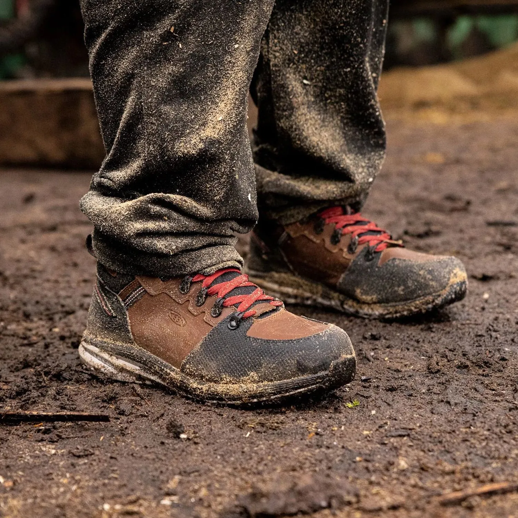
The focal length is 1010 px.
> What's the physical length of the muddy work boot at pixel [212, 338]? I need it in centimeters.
28.6 cm
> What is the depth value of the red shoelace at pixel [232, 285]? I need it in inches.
42.7 in
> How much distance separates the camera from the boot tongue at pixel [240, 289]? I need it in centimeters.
109.0 cm
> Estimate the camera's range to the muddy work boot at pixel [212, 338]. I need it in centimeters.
106.5 cm
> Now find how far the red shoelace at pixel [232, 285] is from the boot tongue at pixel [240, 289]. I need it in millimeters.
10 mm
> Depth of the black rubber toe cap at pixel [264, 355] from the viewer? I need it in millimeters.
1042 mm
